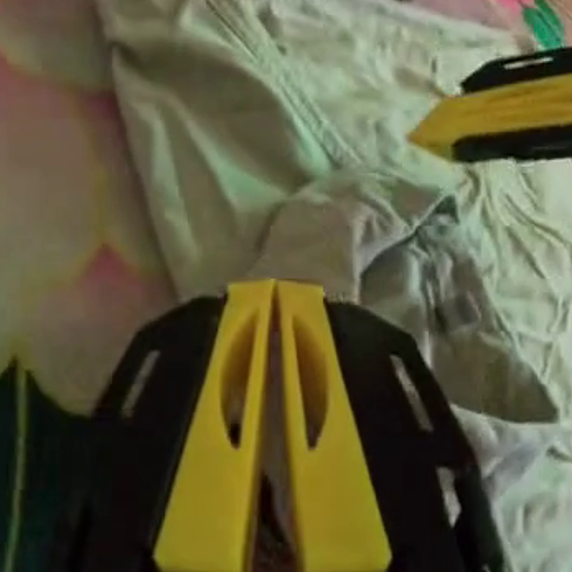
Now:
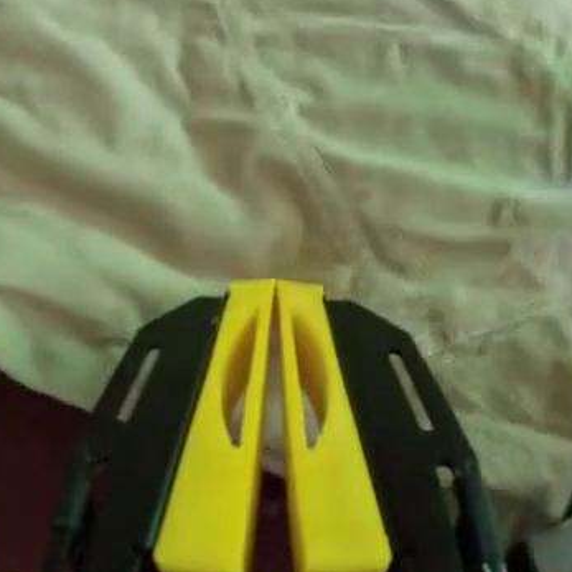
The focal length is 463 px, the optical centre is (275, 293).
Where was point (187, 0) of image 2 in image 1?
hidden
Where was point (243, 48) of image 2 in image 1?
hidden
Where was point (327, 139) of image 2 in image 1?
out of view
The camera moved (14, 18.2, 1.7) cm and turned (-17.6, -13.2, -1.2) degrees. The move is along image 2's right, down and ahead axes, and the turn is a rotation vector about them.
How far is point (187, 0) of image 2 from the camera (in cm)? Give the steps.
Same point in image 1: hidden, so can't triangulate
Depth by eye: about 18.4 cm
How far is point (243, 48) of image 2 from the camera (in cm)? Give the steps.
Same point in image 1: hidden, so can't triangulate
Depth by eye: about 19.1 cm
